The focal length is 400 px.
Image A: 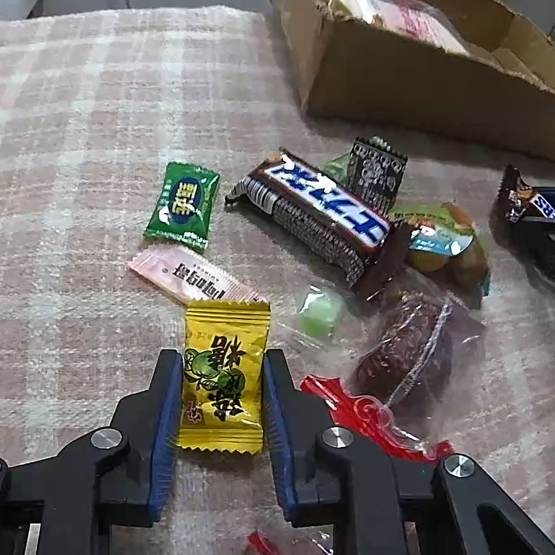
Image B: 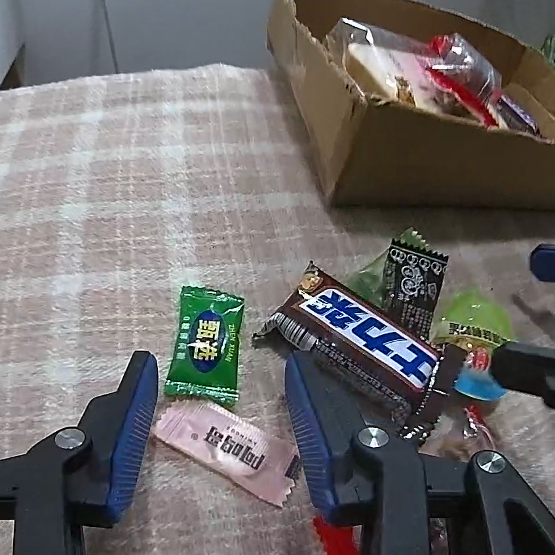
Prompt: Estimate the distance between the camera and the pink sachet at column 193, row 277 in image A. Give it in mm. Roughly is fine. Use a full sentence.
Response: From where the picture was taken, the pink sachet at column 193, row 277 in image A is about 147 mm away.

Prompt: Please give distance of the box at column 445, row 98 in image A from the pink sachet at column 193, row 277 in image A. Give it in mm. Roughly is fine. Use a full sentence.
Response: The distance separating the box at column 445, row 98 in image A and the pink sachet at column 193, row 277 in image A is roughly 174 mm.

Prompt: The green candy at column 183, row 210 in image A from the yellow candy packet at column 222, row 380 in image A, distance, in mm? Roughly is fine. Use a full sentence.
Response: The yellow candy packet at column 222, row 380 in image A lies at a distance from the green candy at column 183, row 210 in image A of about 76 mm.

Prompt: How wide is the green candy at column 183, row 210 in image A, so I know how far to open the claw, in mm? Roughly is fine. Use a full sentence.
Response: Width-wise, the green candy at column 183, row 210 in image A comes in at 23 mm.

